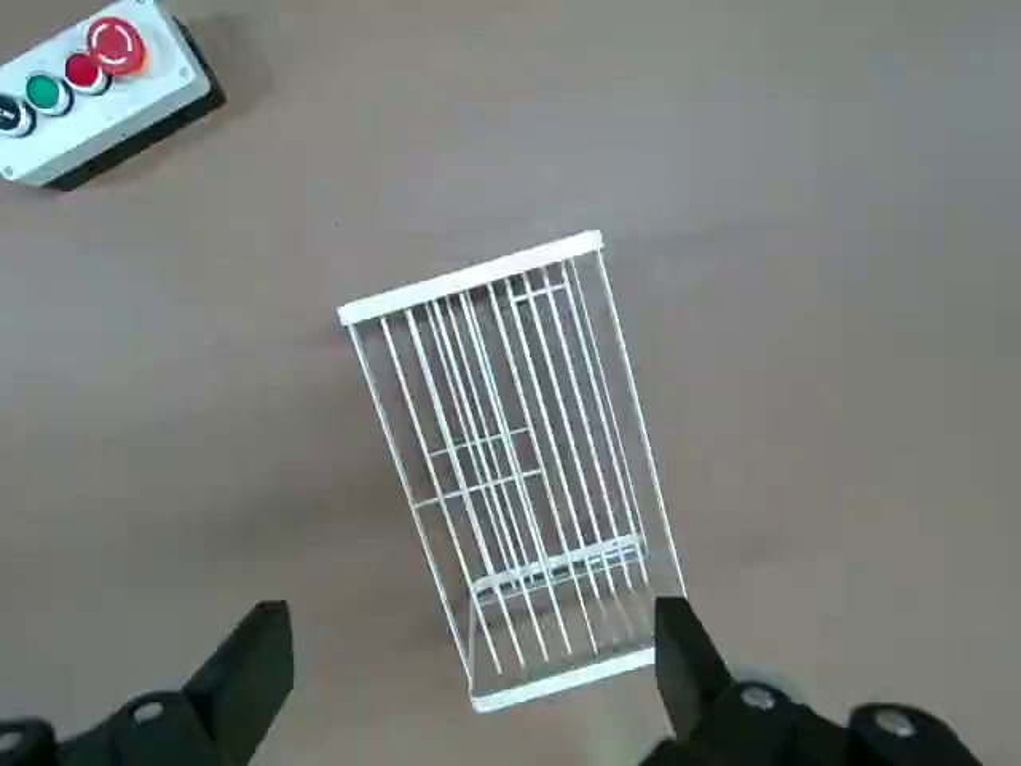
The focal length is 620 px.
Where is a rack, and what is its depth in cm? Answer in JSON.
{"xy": [511, 463], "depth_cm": 58.8}
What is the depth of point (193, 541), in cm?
59.8
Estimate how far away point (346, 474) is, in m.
0.59
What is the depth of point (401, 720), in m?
0.64
